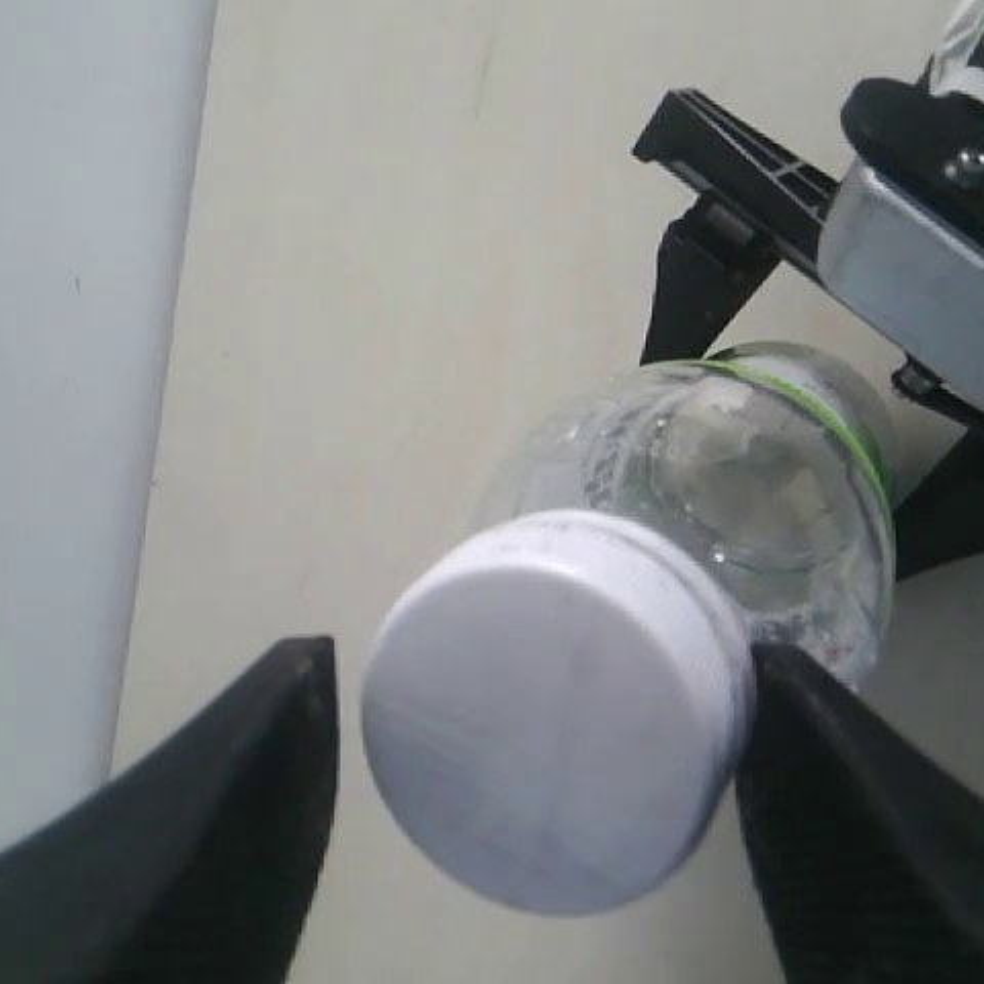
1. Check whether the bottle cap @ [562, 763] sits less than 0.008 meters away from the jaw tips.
no
